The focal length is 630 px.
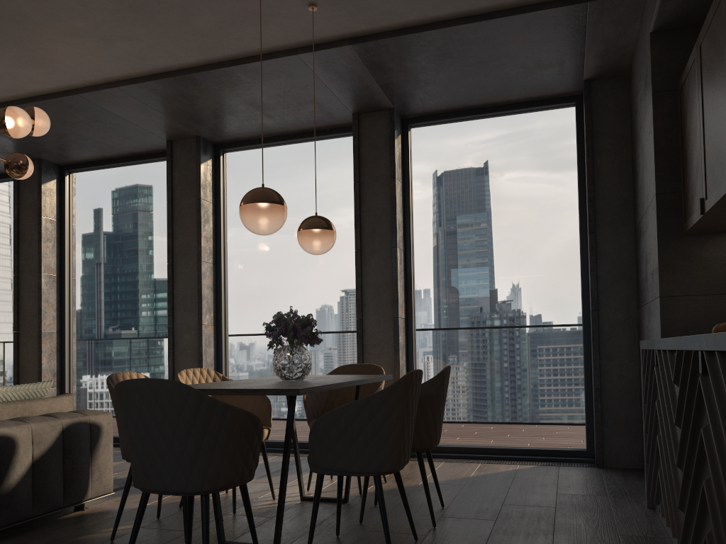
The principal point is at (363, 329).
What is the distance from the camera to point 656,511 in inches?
135

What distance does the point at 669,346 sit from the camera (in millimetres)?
2578

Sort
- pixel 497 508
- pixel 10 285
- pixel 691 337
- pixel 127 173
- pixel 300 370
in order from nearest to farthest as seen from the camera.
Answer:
1. pixel 691 337
2. pixel 300 370
3. pixel 497 508
4. pixel 127 173
5. pixel 10 285

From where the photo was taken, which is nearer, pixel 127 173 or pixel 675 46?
pixel 675 46

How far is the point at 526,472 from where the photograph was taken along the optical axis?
4.67m

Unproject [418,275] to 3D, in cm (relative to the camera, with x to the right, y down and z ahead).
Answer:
(49, -48, 556)

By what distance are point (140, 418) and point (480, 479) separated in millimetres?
2750

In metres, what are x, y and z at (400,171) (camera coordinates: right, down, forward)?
(0.33, -1.38, 5.49)

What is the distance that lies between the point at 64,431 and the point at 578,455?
3778 mm

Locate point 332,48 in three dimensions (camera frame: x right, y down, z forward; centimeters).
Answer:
(-21, -193, 430)

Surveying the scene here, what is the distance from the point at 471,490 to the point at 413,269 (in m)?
2.19

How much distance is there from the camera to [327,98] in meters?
5.14

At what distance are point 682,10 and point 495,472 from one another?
10.4 ft

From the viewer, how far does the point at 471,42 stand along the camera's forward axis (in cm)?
425

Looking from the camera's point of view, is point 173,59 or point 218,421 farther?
point 173,59

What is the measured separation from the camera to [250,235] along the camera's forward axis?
6.09 meters

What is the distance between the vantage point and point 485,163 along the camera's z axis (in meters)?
5.41

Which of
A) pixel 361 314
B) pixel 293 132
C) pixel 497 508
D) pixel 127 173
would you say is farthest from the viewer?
pixel 127 173

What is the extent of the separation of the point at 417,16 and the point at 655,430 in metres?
2.88

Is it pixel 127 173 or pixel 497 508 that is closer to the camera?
pixel 497 508

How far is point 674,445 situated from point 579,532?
2.55ft

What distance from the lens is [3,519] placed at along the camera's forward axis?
3.12 metres

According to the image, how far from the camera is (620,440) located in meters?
4.76
